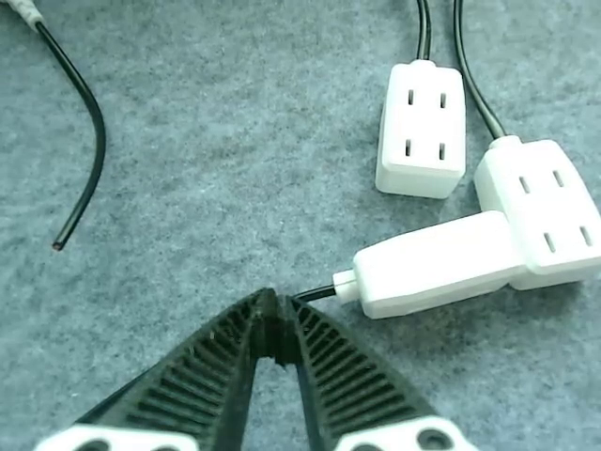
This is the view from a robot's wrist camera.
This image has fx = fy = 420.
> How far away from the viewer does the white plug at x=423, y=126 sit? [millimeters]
154 mm
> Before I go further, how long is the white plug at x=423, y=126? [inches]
2.1 in
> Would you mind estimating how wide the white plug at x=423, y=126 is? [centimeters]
3.1 cm
